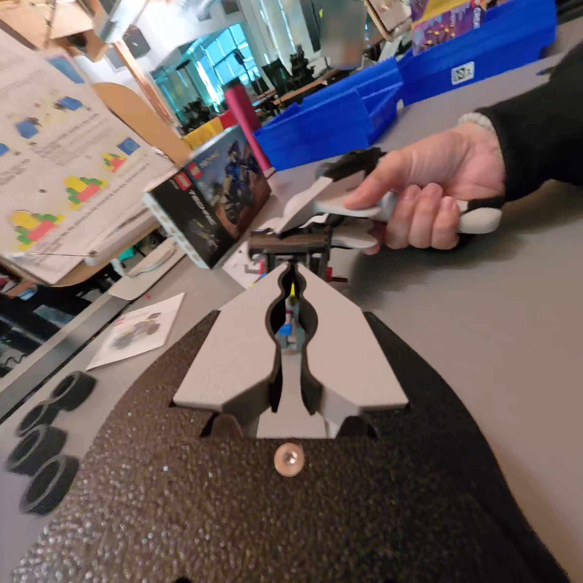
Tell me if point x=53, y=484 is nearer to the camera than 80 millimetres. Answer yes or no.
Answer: no
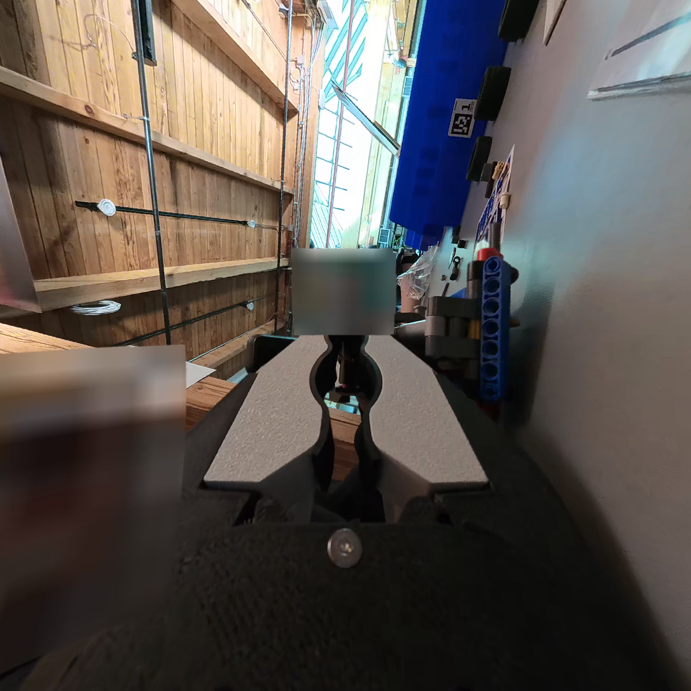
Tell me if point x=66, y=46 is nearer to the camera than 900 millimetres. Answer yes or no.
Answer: no
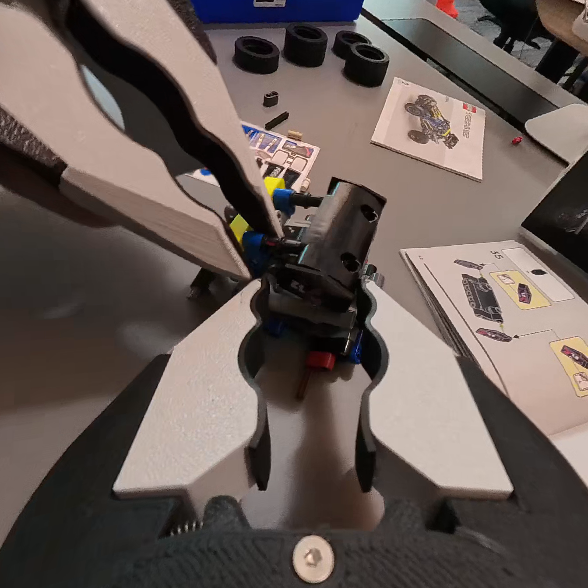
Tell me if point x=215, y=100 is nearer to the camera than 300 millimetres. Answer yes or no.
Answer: yes
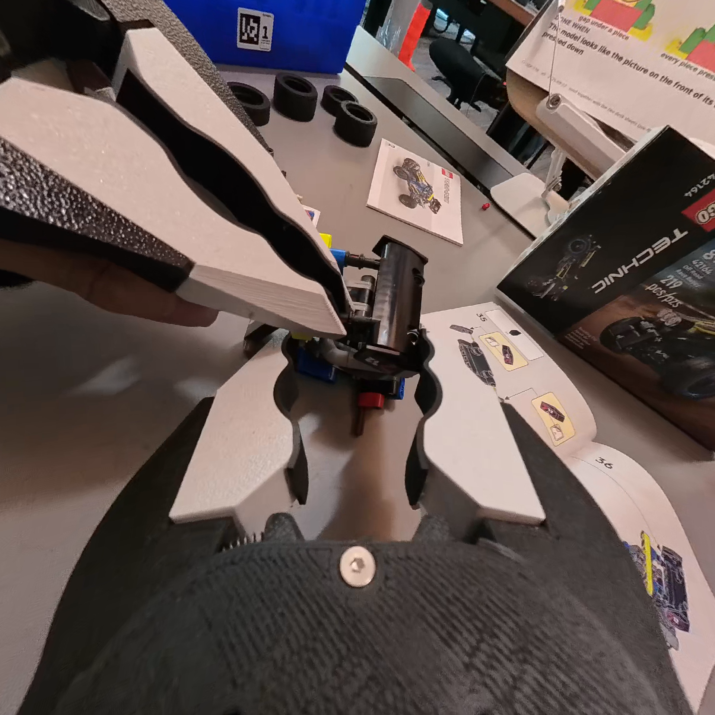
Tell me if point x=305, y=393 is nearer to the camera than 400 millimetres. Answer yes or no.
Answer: yes
